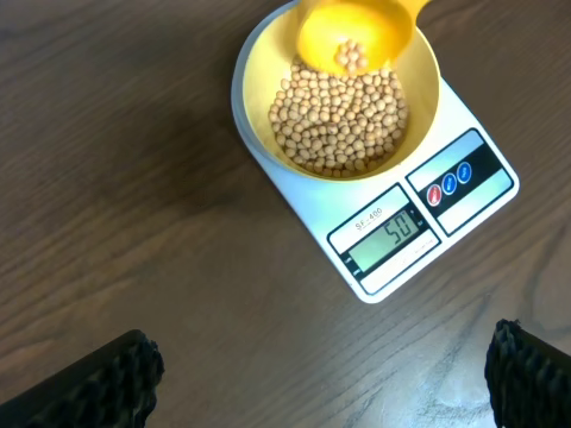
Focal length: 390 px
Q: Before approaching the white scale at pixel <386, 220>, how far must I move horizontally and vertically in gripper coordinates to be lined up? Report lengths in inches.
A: 1.8 inches right, then 2.2 inches down
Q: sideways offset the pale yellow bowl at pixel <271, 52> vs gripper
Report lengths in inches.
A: 1.3 inches left
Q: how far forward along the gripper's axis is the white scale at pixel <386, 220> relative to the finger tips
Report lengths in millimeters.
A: 181 millimeters
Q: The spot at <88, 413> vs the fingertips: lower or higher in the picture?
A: lower
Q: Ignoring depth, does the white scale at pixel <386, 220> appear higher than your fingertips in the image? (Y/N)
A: Y
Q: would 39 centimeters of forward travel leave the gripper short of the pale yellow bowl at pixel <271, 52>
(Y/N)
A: N
